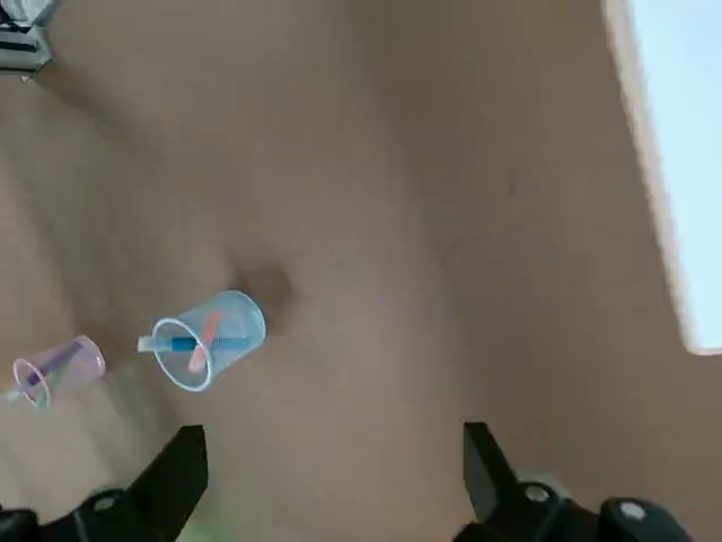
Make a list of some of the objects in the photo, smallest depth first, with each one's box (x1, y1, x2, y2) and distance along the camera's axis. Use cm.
orange marker: [188, 311, 220, 373]; 47.7 cm
blue marker: [138, 335, 249, 352]; 47.8 cm
clear blue plastic cup: [152, 290, 266, 392]; 49.0 cm

